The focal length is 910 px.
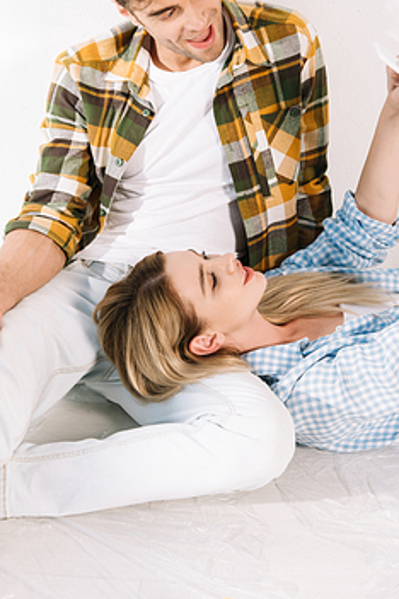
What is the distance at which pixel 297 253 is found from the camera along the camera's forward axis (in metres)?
1.98

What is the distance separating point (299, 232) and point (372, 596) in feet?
3.02

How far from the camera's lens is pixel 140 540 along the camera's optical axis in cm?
147

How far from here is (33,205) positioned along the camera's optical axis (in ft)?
6.15

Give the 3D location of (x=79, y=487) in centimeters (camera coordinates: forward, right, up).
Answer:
(148, -20, -30)

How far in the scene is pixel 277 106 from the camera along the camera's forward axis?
6.43 ft

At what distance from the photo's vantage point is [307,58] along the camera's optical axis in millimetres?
1972

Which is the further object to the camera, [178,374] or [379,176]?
[379,176]

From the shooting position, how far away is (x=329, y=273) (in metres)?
1.84

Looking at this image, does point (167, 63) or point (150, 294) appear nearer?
point (150, 294)

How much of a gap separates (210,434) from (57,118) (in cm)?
81

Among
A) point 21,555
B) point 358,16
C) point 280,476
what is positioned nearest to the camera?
point 21,555

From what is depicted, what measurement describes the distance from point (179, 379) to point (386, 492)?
0.41 metres

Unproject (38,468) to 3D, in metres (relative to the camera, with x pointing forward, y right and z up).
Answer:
(1.49, -0.26, -0.28)

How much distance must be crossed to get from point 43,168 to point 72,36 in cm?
42

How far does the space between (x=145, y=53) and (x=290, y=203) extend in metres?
0.46

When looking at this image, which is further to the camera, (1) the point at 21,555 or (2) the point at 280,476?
(2) the point at 280,476

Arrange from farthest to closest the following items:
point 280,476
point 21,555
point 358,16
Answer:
1. point 358,16
2. point 280,476
3. point 21,555

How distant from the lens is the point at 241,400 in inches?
59.4

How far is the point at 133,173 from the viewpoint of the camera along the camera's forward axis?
1977 millimetres

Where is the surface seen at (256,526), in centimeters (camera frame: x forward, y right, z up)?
(152, 9, -37)

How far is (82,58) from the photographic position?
6.24 feet

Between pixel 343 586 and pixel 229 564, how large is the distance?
0.17 m
